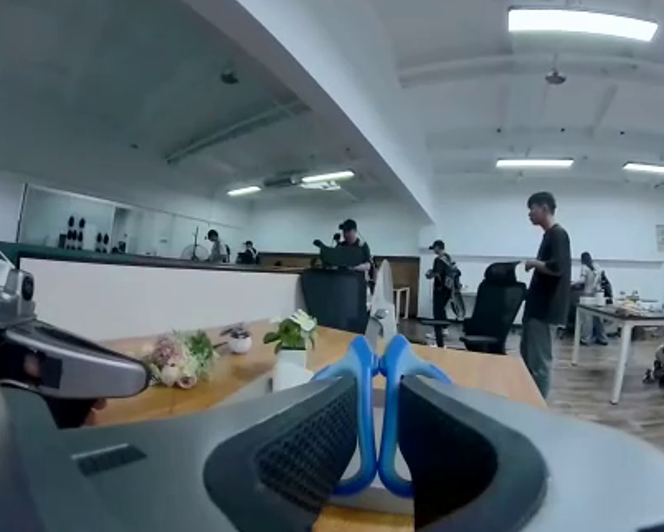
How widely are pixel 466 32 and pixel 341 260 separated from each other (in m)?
2.68

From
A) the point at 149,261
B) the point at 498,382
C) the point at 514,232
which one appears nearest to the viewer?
the point at 498,382

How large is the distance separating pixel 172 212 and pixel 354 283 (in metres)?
5.81

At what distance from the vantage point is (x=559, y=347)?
2.65 m

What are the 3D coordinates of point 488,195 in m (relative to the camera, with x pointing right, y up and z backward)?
(2.970, 1.363, -4.112)

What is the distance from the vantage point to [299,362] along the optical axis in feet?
1.72

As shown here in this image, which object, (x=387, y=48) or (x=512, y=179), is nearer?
(x=387, y=48)

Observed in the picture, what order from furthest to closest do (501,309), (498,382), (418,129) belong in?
(418,129), (501,309), (498,382)

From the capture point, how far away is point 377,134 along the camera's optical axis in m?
2.15

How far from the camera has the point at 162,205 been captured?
536.7cm

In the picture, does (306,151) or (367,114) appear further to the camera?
(306,151)

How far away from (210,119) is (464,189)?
489.4 centimetres

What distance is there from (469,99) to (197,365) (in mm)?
3916

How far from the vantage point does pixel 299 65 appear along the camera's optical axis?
47.89 inches

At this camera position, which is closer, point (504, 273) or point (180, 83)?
point (504, 273)

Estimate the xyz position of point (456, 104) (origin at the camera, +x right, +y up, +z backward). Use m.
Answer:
(1.680, 2.289, -2.843)

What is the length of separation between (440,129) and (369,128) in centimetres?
229.8

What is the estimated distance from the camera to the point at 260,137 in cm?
436.0

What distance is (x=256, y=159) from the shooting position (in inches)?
207.16

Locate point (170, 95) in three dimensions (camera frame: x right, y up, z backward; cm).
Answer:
(-254.7, 251.3, -312.8)

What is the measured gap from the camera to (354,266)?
1.46 m

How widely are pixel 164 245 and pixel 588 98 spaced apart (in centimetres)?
819.9

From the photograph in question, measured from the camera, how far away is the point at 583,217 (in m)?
3.08
